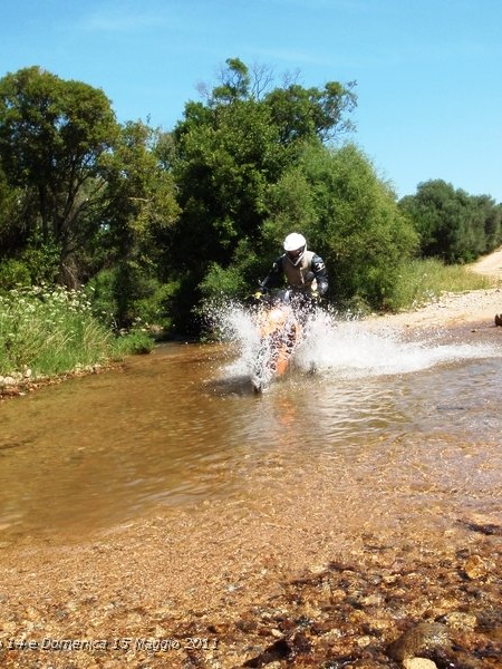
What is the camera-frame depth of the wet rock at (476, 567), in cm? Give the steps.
Edge pixels: (466, 559), (482, 577)
Real size across the line of sight ≈ 11.3 cm
Apparent size = sqrt((482 - 466)^2 + (577 - 559)^2) = 24 px
Focal length ≈ 660 px
Depth = focal length * real size / apparent size = 660 * 11.3 / 24 = 310.8 cm
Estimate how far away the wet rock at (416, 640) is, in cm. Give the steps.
Edge pixels: (389, 646), (452, 644)
Real size across the line of sight ≈ 23.3 cm
Apparent size = sqrt((452 - 389)^2 + (646 - 644)^2) = 63 px
Depth = focal length * real size / apparent size = 660 * 23.3 / 63 = 244.1 cm
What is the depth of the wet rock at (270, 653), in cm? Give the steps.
Edge pixels: (243, 668), (286, 639)
Real size across the line of sight ≈ 19.8 cm
Apparent size = sqrt((286 - 243)^2 + (668 - 639)^2) = 52 px
Depth = focal length * real size / apparent size = 660 * 19.8 / 52 = 251.3 cm
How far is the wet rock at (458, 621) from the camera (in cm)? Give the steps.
Edge pixels: (440, 619), (477, 625)
Real size across the line of sight ≈ 14.9 cm
Apparent size = sqrt((477 - 440)^2 + (625 - 619)^2) = 37 px
Depth = focal length * real size / apparent size = 660 * 14.9 / 37 = 265.8 cm
